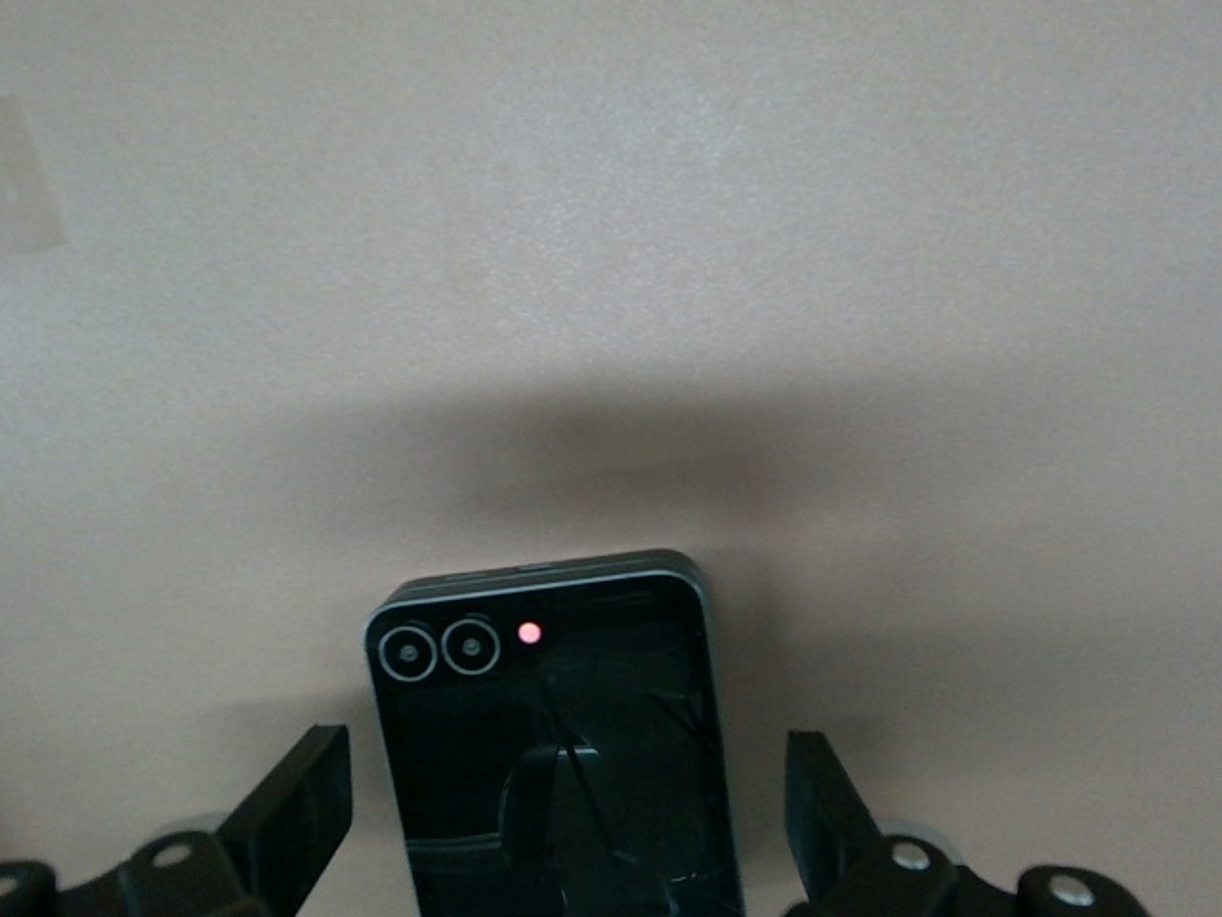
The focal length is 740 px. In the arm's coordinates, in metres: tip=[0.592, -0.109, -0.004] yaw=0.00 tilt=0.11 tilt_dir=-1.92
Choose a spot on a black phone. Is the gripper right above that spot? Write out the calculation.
Black phone: pixel (554, 736)
Where the gripper would land: (570, 746)
Gap right in the image ≈ -0.001 m
Gap up in the image ≈ 0.011 m
Image right, in the arm's axes = (cos(yaw), sin(yaw)) = (cos(0.00), sin(0.00)) = (1.000, 0.000)
Image up, in the arm's axes = (-sin(yaw), cos(yaw)) = (0.000, 1.000)
Move = gap right · image right + gap up · image up = -0.001 · (1.000, 0.000) + 0.011 · (0.000, 1.000) = (-0.001, 0.011) m
New position = tip + move = (0.592, -0.109) + (-0.001, 0.011) = (0.591, -0.098) m
Length of the move = √((-0.001)² + 0.011²) = 0.011 m
Lined up (within 0.02 m)? 0.011 < 0.02, so yes
